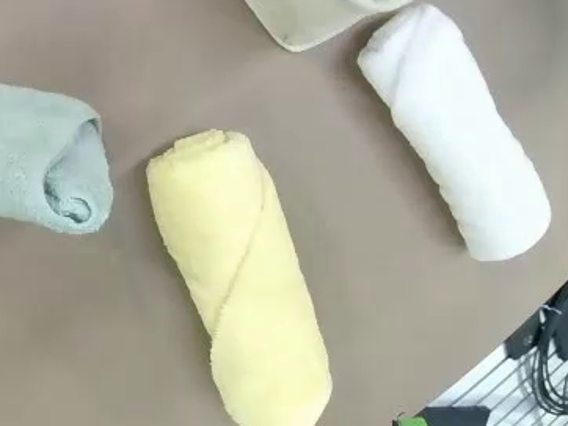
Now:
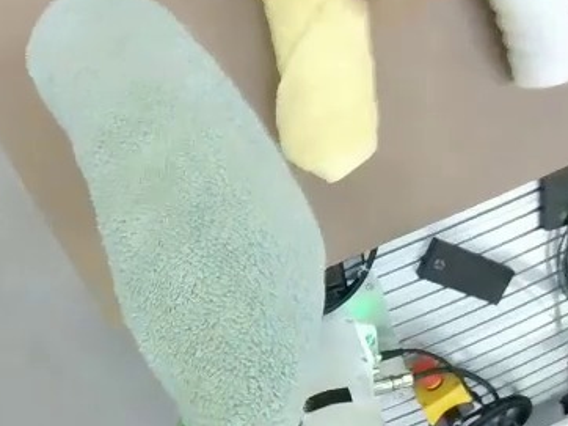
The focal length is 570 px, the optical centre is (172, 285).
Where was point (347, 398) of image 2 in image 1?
out of view
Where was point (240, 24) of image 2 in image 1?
[152, 278]
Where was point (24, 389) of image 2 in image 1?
out of view
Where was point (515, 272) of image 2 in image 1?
[490, 408]
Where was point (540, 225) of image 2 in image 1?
[508, 355]
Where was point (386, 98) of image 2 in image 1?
[331, 315]
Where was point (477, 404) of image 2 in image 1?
out of view
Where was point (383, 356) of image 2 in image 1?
out of view
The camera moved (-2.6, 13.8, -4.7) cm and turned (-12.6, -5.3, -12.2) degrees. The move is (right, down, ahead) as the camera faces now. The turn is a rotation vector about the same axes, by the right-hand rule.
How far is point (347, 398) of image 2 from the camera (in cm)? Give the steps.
Same point in image 1: out of view, so can't triangulate
Depth by eye ≈ 61.8 cm
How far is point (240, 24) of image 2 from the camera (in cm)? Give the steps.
Same point in image 1: (152, 278)
Lens distortion: too large to triangulate
Depth by eye ≈ 48.5 cm
